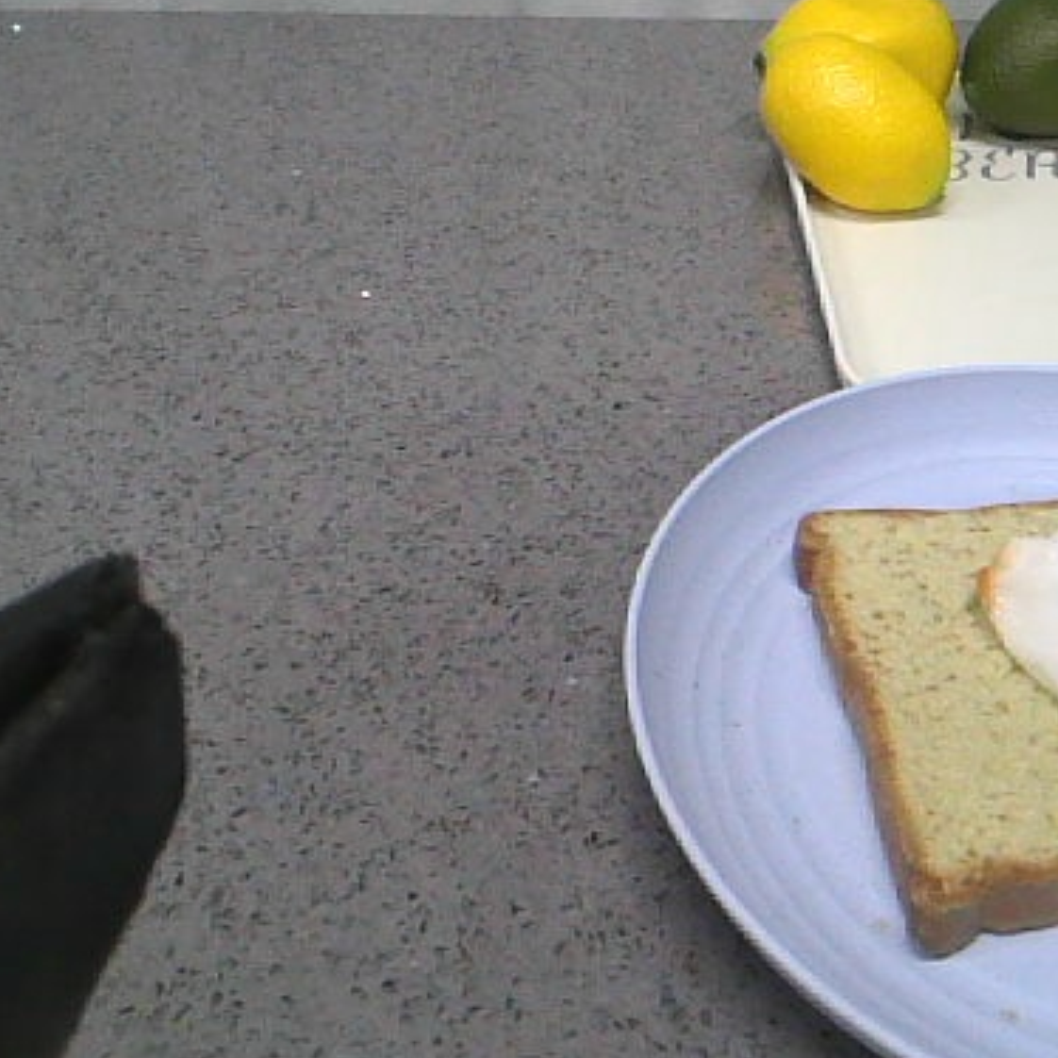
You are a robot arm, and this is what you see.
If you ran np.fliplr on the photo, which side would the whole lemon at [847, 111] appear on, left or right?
left
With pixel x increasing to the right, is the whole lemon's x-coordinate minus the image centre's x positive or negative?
positive
